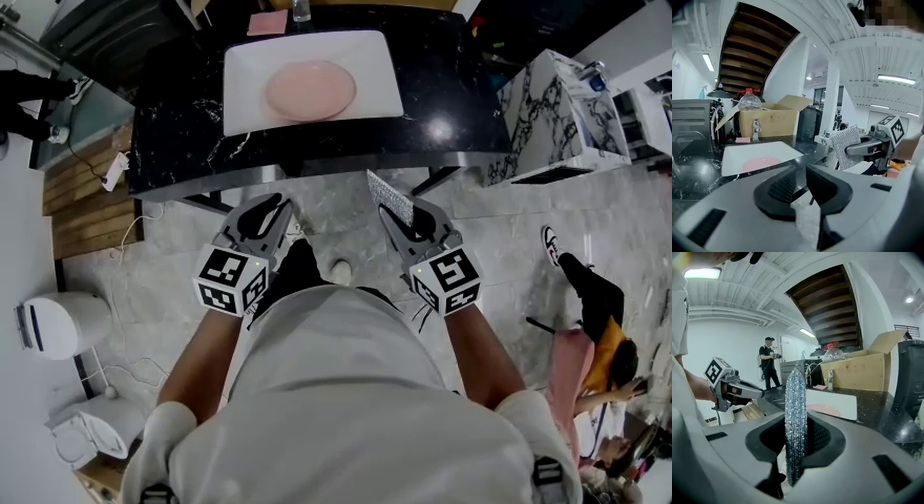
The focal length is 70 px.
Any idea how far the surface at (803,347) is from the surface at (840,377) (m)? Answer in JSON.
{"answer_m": 3.58}

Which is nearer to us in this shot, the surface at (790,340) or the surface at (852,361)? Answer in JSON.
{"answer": "surface at (852,361)"}

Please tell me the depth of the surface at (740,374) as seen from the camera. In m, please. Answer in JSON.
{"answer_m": 1.78}

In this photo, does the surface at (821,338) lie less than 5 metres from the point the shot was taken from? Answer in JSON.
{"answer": true}

